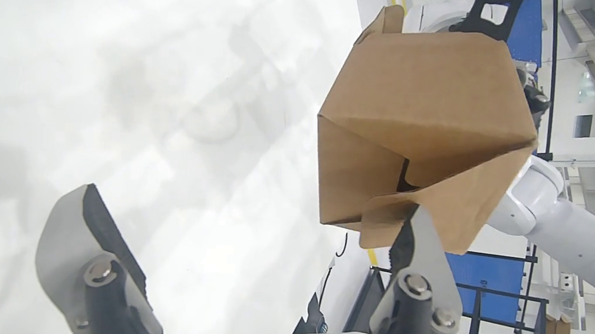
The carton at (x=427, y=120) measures 8 cm across.
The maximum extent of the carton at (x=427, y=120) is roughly 13 cm.
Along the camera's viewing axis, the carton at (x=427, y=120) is 11 cm out.
